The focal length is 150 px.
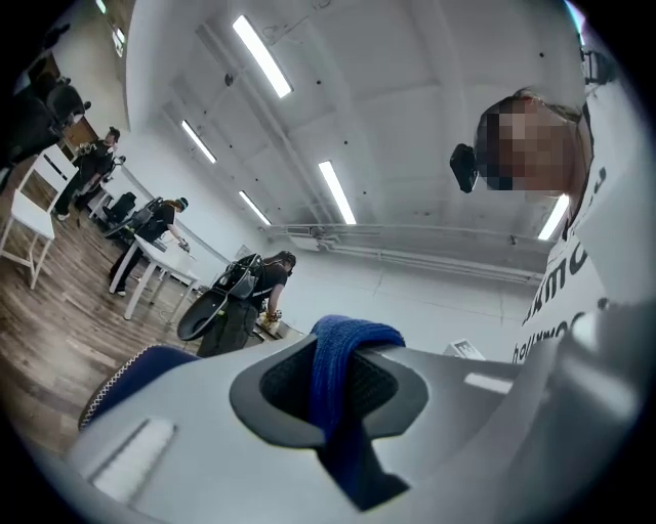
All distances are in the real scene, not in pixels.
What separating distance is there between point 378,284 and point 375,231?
1210 mm

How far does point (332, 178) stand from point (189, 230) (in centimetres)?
444.6

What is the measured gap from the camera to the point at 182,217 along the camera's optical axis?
11.419ft

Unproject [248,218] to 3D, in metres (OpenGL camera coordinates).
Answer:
(-2.702, 1.436, -5.170)

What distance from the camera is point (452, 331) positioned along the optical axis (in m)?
2.074

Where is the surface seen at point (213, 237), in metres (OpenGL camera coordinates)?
(-3.536, 0.654, -4.355)

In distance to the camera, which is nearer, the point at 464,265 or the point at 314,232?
the point at 464,265

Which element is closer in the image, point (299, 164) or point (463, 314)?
point (463, 314)

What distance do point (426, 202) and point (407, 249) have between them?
113.6cm

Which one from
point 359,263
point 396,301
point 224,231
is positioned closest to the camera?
point 396,301

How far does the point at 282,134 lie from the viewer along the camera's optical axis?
7.844 ft

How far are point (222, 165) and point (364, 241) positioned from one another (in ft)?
15.101

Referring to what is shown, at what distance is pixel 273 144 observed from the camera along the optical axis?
97.65 inches

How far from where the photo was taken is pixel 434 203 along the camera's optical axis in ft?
8.411

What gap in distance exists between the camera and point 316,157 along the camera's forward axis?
2.770 m

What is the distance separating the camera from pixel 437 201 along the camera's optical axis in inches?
98.38

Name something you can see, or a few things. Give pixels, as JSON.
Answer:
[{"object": "cloth", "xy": [343, 379]}]

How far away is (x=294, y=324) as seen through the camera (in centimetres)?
348.3
